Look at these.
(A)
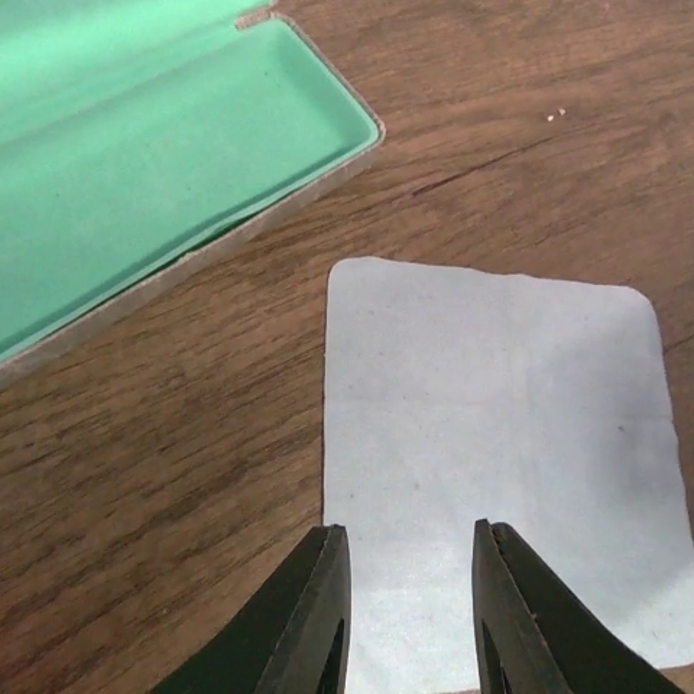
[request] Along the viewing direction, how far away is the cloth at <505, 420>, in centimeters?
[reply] I'd say 20.1 centimeters.
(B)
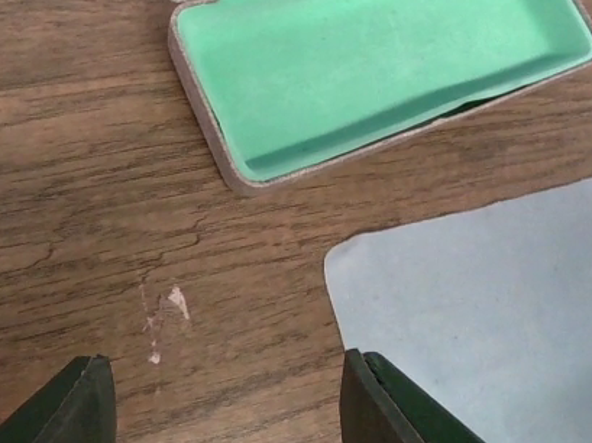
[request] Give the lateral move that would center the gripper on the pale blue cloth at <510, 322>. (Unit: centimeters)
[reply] 9.8 centimeters to the right, approximately.
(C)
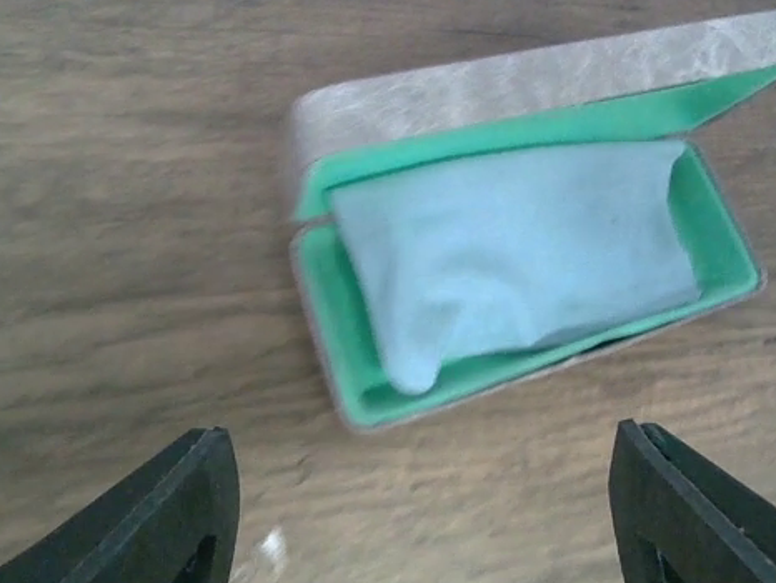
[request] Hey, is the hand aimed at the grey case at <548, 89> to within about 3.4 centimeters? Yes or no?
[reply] no
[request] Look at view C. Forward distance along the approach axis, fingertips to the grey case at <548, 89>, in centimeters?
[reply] Close to 9.0 centimeters.
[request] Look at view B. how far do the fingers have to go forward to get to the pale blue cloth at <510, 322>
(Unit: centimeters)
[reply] The pale blue cloth at <510, 322> is 8.5 centimeters ahead.
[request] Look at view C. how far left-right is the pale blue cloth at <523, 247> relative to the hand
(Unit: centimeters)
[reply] 3.4 centimeters to the right, approximately.
